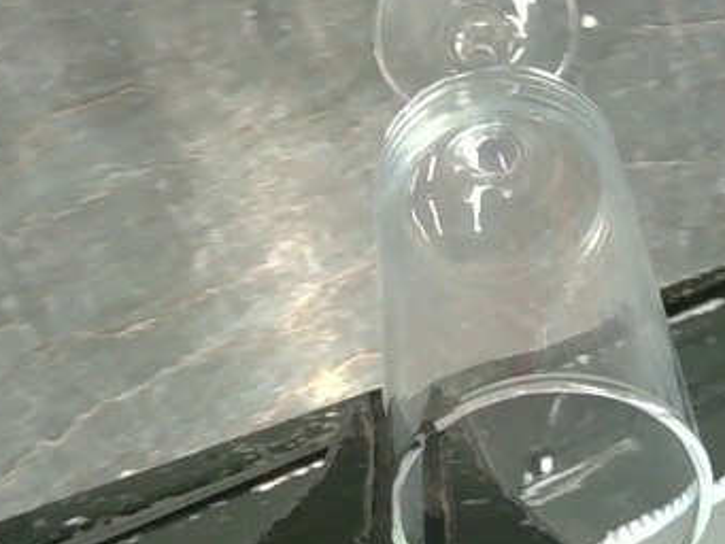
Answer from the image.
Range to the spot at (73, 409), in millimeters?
396
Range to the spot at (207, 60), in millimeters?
393
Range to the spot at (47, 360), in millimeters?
389
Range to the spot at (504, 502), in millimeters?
98
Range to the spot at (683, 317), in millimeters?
515
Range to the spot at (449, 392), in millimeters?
140
